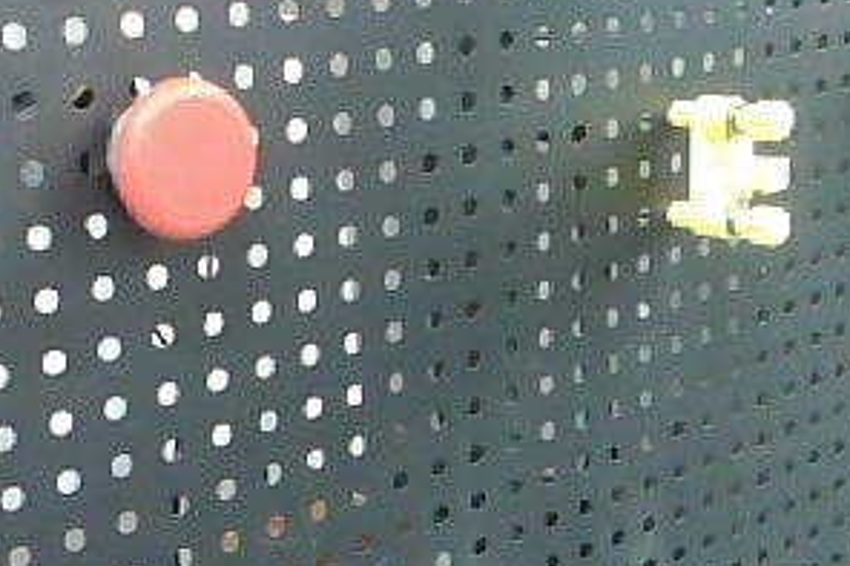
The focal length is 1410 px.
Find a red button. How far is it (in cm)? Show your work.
Position in the image: (182, 156)
Edge pixels: (129, 215), (240, 103)
Span in pixels = sqrt((240 - 129)^2 + (215 - 103)^2) = 158 px
Real span ≈ 3.8 cm
Depth = focal length * real span / span in pixels = 1410 * 3.8 / 158 = 33.9 cm
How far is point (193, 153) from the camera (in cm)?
33.2
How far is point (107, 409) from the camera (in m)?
0.359
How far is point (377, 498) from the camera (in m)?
0.418
